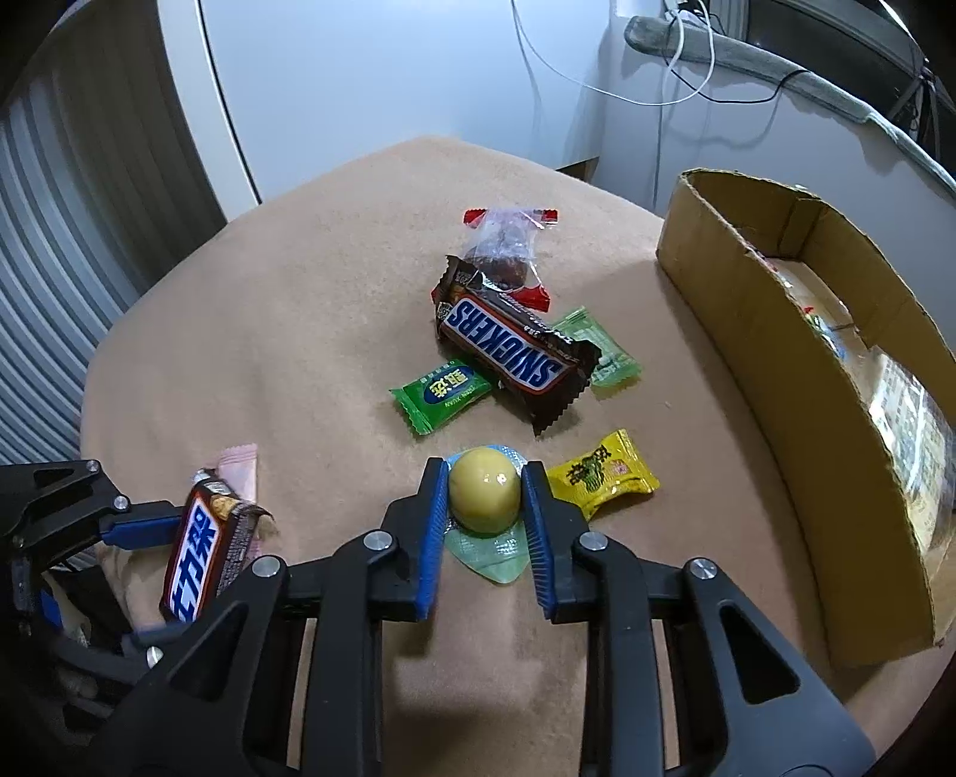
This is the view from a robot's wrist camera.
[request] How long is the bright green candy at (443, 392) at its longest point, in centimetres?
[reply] approx. 3.3 cm
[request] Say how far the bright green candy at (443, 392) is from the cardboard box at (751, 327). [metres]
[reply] approx. 0.136 m
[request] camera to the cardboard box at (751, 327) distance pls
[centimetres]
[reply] approx. 12.5 cm
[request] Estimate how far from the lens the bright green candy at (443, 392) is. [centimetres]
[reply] approx. 15.1 cm
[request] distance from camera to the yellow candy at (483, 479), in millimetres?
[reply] approx. 115 mm
